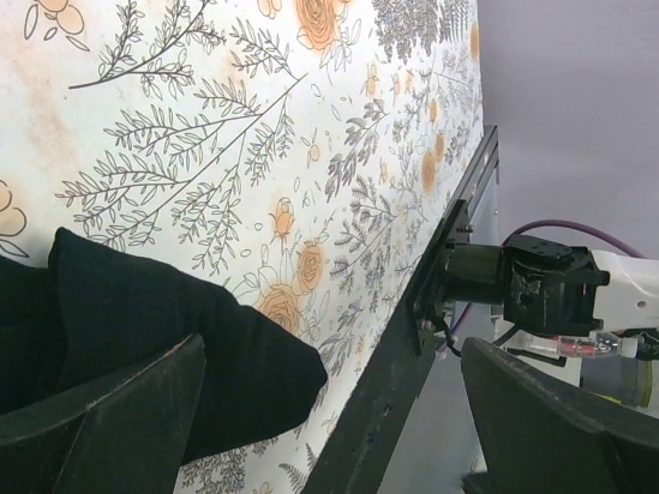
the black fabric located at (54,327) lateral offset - Left 3 in
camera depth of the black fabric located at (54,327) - 5 in
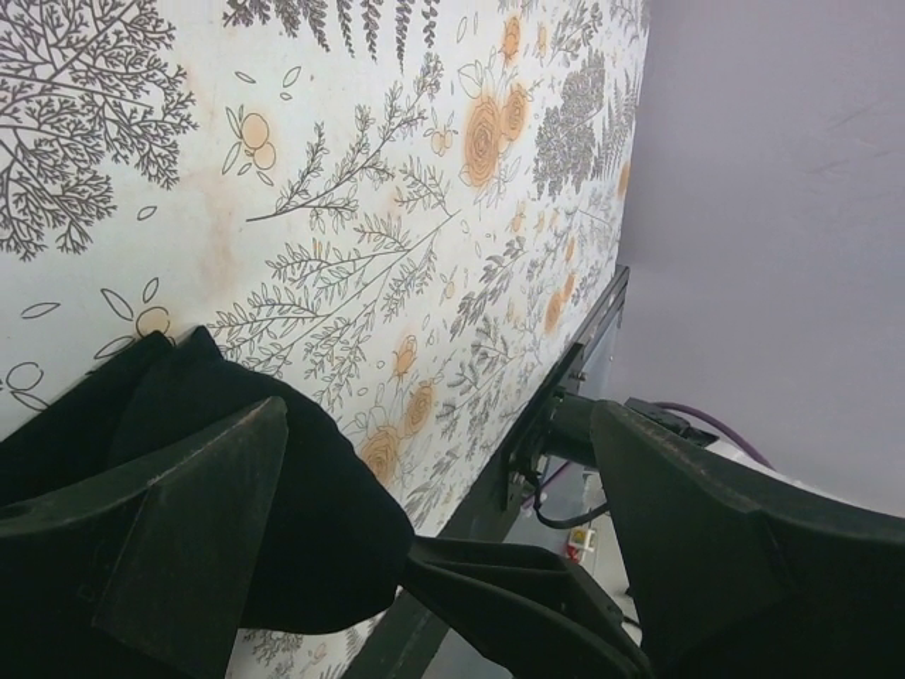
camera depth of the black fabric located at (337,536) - 7 in
